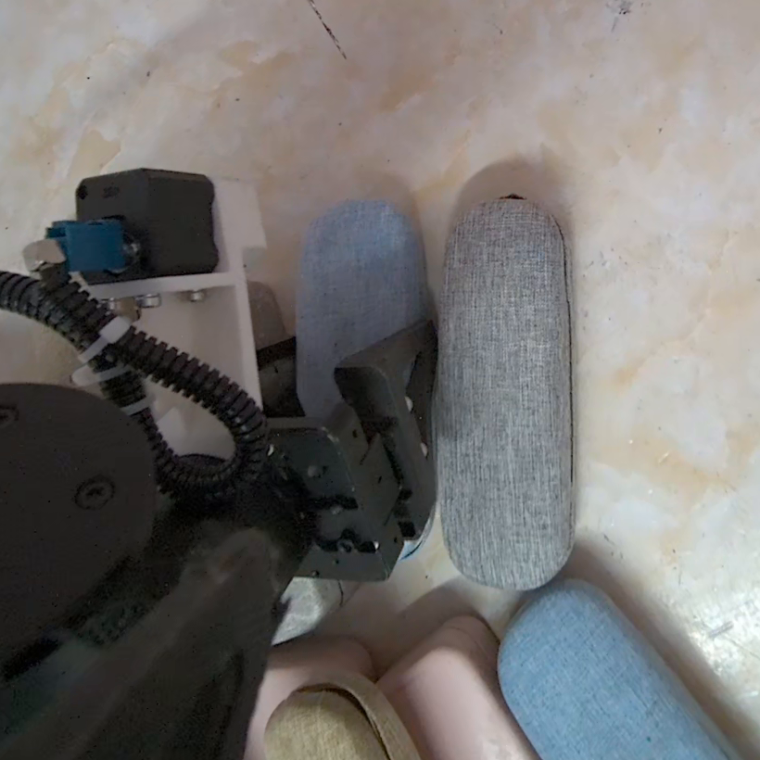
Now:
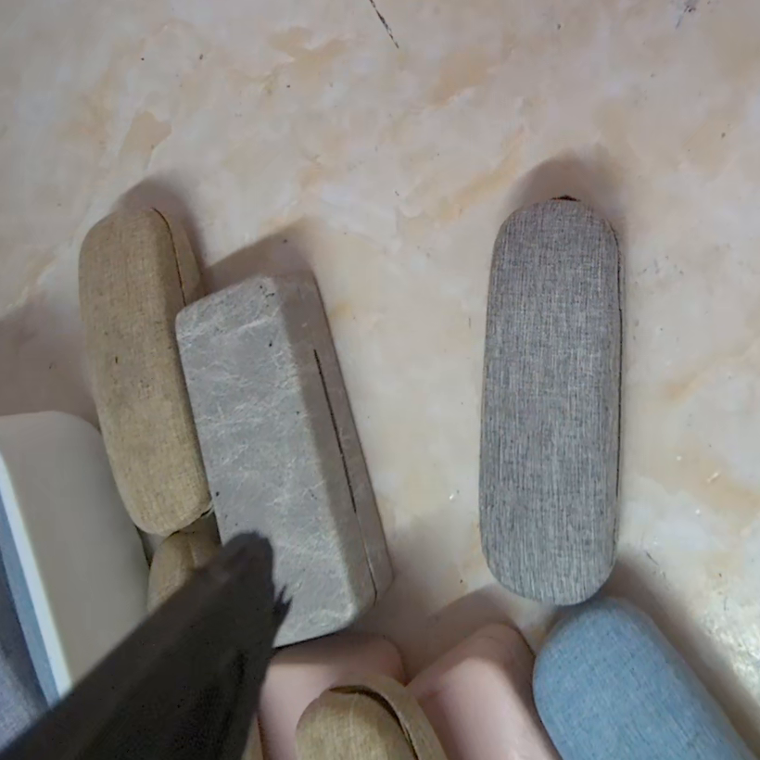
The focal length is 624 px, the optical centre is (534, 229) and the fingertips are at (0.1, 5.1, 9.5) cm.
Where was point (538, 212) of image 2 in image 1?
[485, 212]
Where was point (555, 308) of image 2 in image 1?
[505, 302]
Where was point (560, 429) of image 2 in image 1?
[513, 419]
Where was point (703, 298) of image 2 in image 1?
[647, 287]
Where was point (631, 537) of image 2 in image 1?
[588, 520]
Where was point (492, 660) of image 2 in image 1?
[459, 650]
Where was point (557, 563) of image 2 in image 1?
[516, 550]
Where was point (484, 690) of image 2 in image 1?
[452, 680]
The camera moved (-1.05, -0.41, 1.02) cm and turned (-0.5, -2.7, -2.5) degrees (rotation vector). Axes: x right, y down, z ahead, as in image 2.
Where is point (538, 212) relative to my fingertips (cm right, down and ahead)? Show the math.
Same point in image 1: (485, 212)
Lens distortion: small
Corrected for the turn = (485, 212) rotated by (0.5, 2.7, 2.5) degrees = (515, 205)
Shift in x = 515 − 538 = -23 px
Pixels from centre = 515 − 534 = -19 px
Depth = (focal length × move right − pixels from centre × move ahead) ÷ shift = (624 × (-1.05) − (-19) × 1.02) ÷ (-23) = (-655.2 − (-19.38)) ÷ (-23) = -635.82 ÷ (-23) = 27.6 cm
Right of the camera = (x − centre x) × depth ÷ focal length = (538 − 534) × 27.6 ÷ 624 = 0.2 cm
Down from the camera = (y − centre y) × depth ÷ focal length = (212 − 229) × 27.6 ÷ 624 = -0.8 cm
Offset = (right, down, depth) − fingertips = (0.2, -0.8, 27.6) − (0.1, 5.1, 9.5) = (0.1, -5.9, 18.1) cm
Between the fingers? no
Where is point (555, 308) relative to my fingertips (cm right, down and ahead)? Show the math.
Same point in image 1: (505, 302)
Lens distortion: small
Corrected for the turn = (505, 302) rotated by (0.5, 2.7, 2.5) degrees = (531, 296)
Shift in x = 531 − 555 = -24 px
Pixels from centre = 531 − 534 = -3 px
Depth = (focal length × move right − pixels from centre × move ahead) ÷ shift = (624 × (-1.05) − (-3) × 1.02) ÷ (-24) = (-655.2 − (-3.06)) ÷ (-24) = -652.14 ÷ (-24) = 27.2 cm
Right of the camera ≈ 0.9 cm
Down from the camera ≈ 3.2 cm
Offset = (right, down, depth) − fingertips = (0.9, 3.2, 27.2) − (0.1, 5.1, 9.5) = (0.8, -1.9, 17.7) cm
Between the fingers? no
